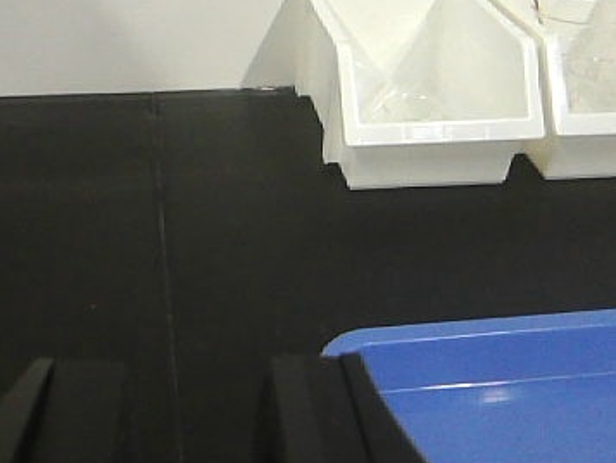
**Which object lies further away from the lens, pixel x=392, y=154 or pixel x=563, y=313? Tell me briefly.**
Farther: pixel x=392, y=154

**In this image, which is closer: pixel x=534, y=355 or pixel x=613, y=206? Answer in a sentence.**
Pixel x=534, y=355 is the nearer one.

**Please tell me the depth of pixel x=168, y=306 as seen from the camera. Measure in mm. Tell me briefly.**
Roughly 557 mm.

